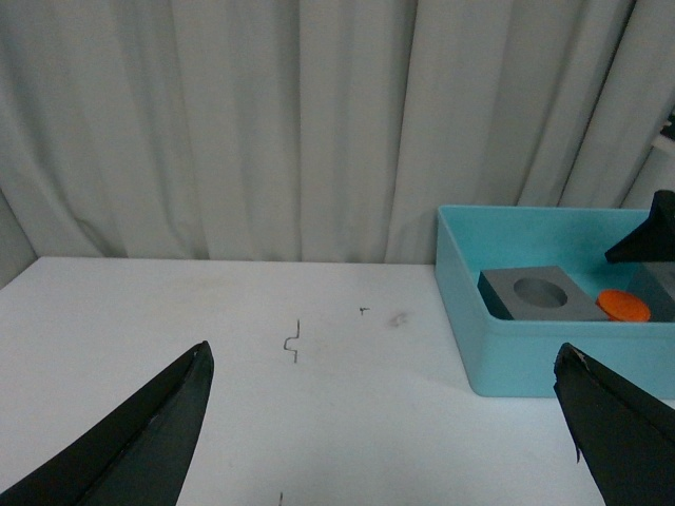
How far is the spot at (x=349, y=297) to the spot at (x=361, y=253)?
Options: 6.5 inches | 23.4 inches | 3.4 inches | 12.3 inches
3.4 inches
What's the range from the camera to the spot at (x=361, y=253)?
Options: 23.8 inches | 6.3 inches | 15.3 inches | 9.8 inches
23.8 inches
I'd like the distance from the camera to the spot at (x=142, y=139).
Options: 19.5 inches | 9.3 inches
19.5 inches
